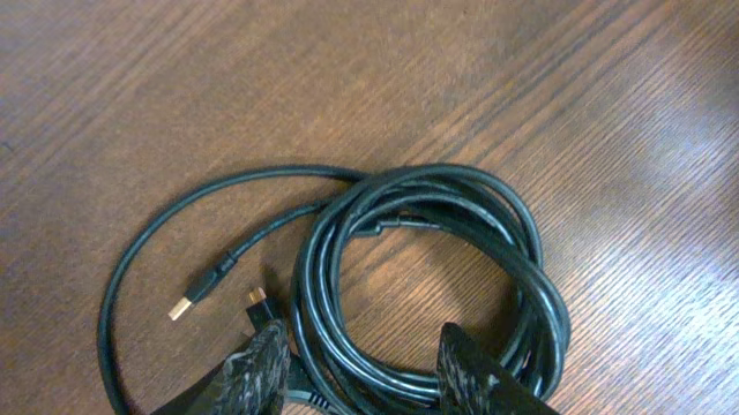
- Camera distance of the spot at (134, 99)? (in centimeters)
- 22.8 cm.
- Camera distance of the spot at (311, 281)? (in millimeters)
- 181 mm.
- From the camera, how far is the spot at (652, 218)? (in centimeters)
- 19.3 cm.
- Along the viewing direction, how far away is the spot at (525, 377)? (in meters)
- 0.175 m.
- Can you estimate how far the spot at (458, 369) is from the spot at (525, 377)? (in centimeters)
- 12.4 cm.
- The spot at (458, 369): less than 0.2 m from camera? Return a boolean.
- True
